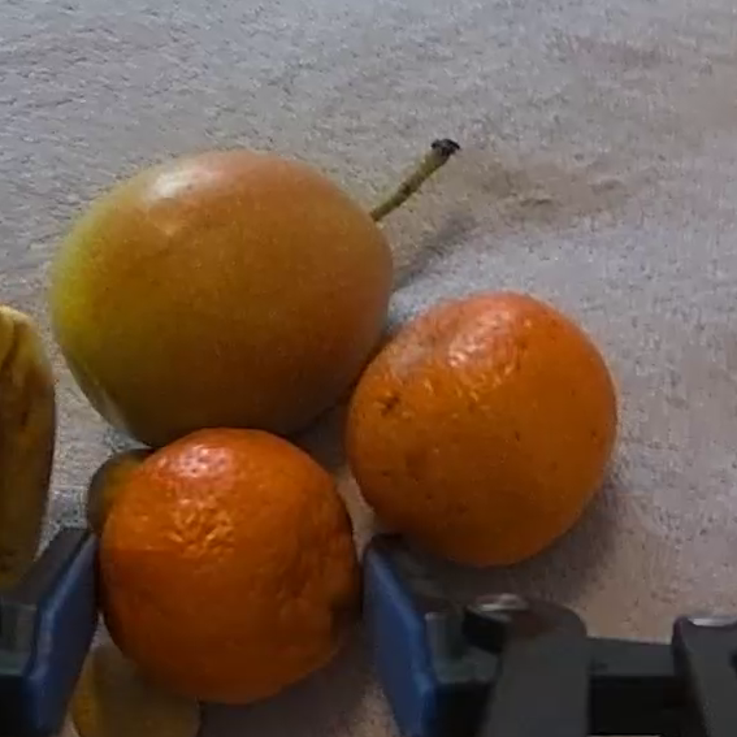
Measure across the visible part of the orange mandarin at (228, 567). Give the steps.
Actual size: about 4.1 cm
Opposite edges: (217, 431), (241, 706)
Size in pixels = sqrt((241 - 217)^2 + (706 - 431)^2) = 276 px
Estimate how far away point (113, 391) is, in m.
0.18
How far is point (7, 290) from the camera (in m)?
0.25
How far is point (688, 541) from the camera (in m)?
0.16
